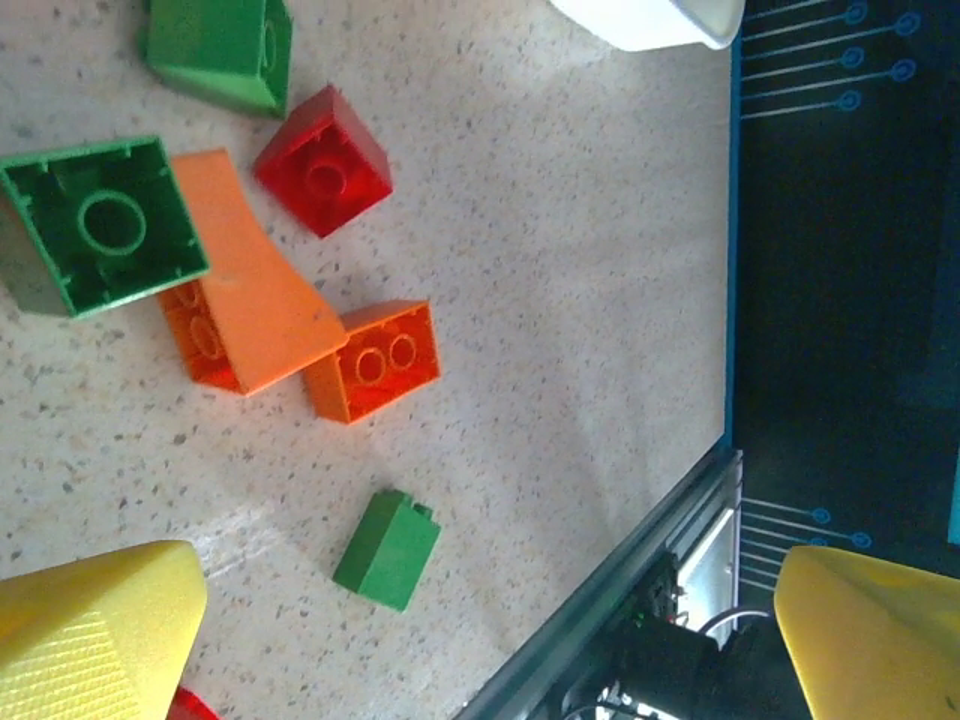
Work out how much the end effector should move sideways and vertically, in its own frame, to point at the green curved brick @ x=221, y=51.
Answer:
72 mm to the left; 76 mm up
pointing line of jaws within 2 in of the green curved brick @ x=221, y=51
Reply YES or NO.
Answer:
NO
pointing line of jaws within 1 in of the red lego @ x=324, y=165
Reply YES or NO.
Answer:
NO
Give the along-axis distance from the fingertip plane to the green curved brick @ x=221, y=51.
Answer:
about 104 mm
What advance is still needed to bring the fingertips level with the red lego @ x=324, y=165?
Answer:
about 126 mm
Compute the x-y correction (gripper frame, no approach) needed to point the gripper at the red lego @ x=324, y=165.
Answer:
53 mm to the left; 43 mm up
